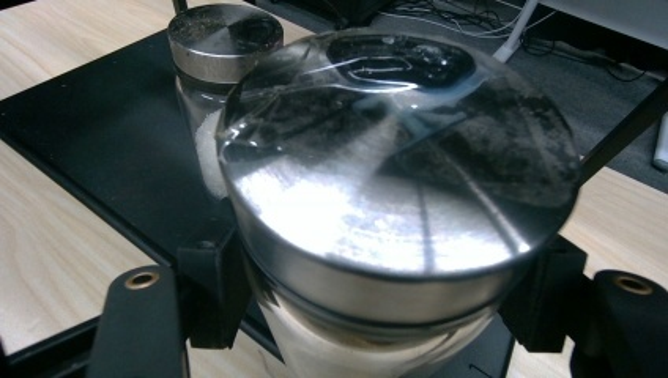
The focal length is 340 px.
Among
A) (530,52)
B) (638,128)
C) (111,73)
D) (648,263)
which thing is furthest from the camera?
(530,52)

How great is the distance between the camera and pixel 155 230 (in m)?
0.225

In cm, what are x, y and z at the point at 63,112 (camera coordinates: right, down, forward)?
(-22.6, -6.4, 28.4)

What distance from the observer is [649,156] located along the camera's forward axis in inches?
62.01

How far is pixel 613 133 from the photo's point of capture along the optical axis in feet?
0.663

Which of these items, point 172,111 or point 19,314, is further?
point 172,111

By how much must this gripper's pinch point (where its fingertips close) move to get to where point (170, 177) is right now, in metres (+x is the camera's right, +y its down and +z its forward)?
(-0.130, -0.015, 0.142)

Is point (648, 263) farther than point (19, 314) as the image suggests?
Yes

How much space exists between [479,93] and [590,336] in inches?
2.02

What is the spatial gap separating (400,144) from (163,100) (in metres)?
0.306

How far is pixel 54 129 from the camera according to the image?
0.271m

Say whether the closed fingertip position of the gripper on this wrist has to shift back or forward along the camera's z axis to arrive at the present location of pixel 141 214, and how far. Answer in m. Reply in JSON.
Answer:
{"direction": "forward", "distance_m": 0.119}

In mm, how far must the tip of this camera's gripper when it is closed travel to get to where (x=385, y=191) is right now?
57

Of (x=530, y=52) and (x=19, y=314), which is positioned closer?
(x=19, y=314)

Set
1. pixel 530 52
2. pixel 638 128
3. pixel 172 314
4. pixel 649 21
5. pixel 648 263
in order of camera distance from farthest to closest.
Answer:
1. pixel 530 52
2. pixel 649 21
3. pixel 648 263
4. pixel 638 128
5. pixel 172 314

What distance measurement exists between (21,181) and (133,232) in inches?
3.93

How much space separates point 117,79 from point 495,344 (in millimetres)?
376

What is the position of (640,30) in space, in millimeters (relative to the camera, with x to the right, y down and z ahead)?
(1400, -722, 1557)

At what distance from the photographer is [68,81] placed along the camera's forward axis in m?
0.310

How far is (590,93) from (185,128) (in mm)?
2241

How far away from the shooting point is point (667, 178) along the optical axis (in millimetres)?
1481

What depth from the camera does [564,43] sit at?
2082 mm

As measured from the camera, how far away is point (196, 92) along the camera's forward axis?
0.598 ft

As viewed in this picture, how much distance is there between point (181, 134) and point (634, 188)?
0.406 metres

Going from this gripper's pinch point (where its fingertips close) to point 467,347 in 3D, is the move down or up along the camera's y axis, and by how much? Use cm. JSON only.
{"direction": "down", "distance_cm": 8.6}

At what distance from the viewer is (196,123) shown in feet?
0.663

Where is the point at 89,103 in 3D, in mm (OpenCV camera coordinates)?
(-212, -75, 295)
